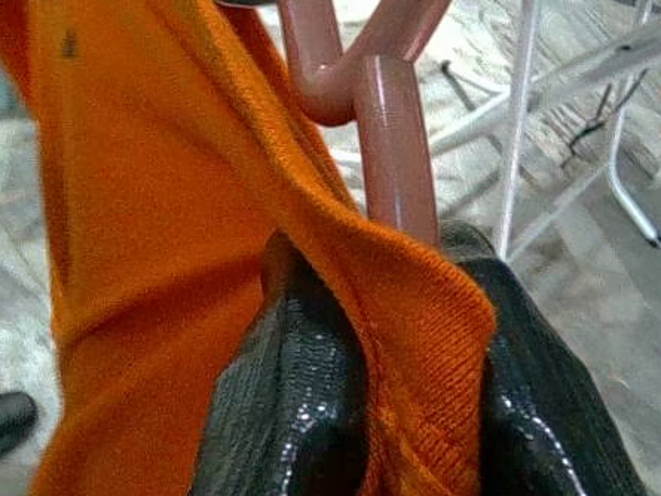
Can you estimate how far the spot at pixel [3, 186] is from the spot at pixel [357, 311]?
A. 20.1 inches
B. 38.6 inches
C. 142.3 inches
D. 74.1 inches
B.
Ranking the spot at pixel [554, 208] and the spot at pixel [422, 192] by distance from the camera, which comes out farther?
A. the spot at pixel [422, 192]
B. the spot at pixel [554, 208]
B.
Depth reading at the spot at pixel [303, 60]?
A. 0.7 inches
B. 3.1 inches
C. 0.3 inches
D. 1.4 inches
B.
